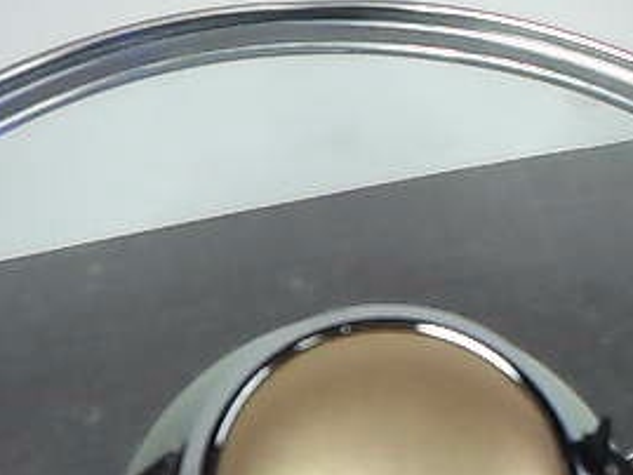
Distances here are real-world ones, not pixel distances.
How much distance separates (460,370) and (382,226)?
70.5cm

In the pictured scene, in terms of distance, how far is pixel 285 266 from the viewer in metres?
0.79

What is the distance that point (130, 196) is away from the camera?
83.3 cm

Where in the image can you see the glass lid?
(323, 139)

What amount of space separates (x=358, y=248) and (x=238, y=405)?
0.69 m

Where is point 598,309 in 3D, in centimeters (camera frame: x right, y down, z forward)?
(18.6, 4.7, 69.2)

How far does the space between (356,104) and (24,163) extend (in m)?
0.25

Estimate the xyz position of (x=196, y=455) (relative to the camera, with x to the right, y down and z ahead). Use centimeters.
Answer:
(-1.2, 2.3, 11.1)

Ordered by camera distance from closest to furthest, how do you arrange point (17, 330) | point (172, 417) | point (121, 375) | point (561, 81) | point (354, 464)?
point (354, 464)
point (172, 417)
point (561, 81)
point (121, 375)
point (17, 330)

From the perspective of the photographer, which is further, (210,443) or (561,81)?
(561,81)

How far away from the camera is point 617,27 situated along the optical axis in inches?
31.23

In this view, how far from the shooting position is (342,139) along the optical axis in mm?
830

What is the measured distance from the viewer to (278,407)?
109 mm

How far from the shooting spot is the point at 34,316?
795 millimetres

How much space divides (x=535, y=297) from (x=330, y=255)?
163 mm

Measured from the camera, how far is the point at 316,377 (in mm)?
111

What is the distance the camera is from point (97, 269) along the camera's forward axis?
831mm

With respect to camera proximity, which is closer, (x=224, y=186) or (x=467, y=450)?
(x=467, y=450)
